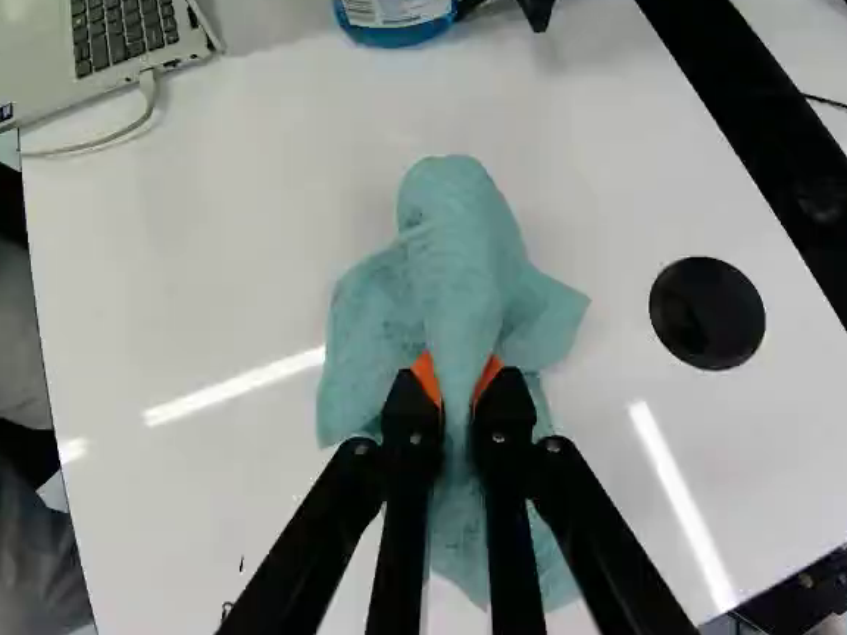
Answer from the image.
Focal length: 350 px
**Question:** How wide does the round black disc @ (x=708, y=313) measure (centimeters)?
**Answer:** About 9.0 cm

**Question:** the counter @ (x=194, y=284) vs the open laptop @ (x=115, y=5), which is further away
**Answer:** The open laptop

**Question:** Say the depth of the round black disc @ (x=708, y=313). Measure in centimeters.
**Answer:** About 26.8 cm

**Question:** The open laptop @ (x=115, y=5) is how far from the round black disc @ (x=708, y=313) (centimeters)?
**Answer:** About 60.2 cm

